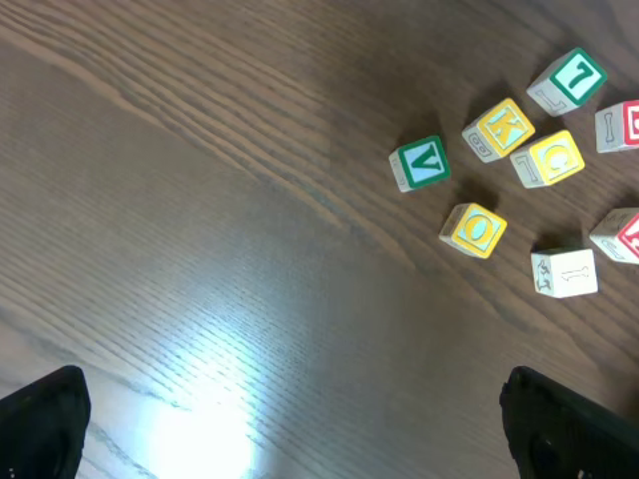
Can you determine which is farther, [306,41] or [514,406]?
[306,41]

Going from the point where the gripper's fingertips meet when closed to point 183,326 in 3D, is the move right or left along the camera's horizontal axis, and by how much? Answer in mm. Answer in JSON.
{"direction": "left", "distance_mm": 99}

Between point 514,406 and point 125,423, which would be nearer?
point 514,406

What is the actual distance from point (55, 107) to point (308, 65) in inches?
7.79

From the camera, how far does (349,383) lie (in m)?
0.337

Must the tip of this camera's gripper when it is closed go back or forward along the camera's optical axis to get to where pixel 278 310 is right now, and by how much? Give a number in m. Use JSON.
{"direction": "forward", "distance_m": 0.237}

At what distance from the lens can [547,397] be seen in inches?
3.24

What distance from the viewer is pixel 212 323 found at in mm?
331

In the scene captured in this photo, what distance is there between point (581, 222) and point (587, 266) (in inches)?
1.78

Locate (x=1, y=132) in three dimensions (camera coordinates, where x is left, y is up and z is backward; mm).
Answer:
(248, 84, -319)

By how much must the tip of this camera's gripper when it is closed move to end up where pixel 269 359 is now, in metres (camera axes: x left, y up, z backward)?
(0.032, -0.060, -0.239)

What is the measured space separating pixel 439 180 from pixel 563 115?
10.4cm

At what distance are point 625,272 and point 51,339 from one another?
44.7cm

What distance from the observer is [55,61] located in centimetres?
31.9

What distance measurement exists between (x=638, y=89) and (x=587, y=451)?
0.360 metres

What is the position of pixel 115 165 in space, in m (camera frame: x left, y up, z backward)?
(0.158, 0.057, -0.323)

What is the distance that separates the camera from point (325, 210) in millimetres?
331

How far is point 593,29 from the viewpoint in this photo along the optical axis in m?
0.333

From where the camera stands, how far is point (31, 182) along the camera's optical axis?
32.1 cm

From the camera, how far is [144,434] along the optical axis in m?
0.332

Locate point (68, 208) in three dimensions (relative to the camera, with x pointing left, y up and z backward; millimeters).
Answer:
(196, 24, -323)

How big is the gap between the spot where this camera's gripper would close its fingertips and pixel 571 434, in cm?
5.3

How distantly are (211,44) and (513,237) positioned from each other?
0.272 metres

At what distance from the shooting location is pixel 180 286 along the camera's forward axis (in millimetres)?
329
